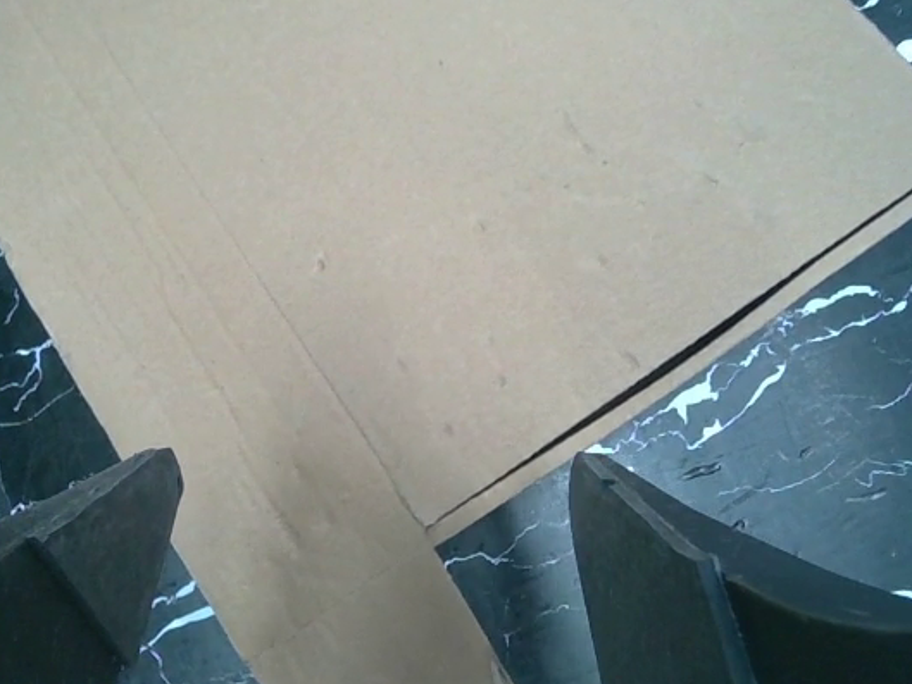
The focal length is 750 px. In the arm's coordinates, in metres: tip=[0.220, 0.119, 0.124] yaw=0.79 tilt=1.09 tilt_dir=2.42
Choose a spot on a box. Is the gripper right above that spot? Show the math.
Box: at (402, 204)
Where the gripper would land: (392, 486)
Offset right in the picture ≈ 0.003 m
Offset up in the picture ≈ 0.079 m
Picture right, in the arm's axes = (cos(yaw), sin(yaw)) = (cos(0.79), sin(0.79)) = (0.704, 0.710)
Picture up, in the arm's axes = (-sin(yaw), cos(yaw)) = (-0.710, 0.704)
Move = offset right × picture right + offset up × picture up = 0.003 × (0.704, 0.710) + 0.079 × (-0.710, 0.704) = (-0.054, 0.058) m
Target = tip + move = (0.220, 0.119) + (-0.054, 0.058) = (0.166, 0.177) m
Distance to move = √((-0.054)² + 0.058²) = 0.079 m
Lined up (within 0.02 m)? 0.079 ≥ 0.02, so no
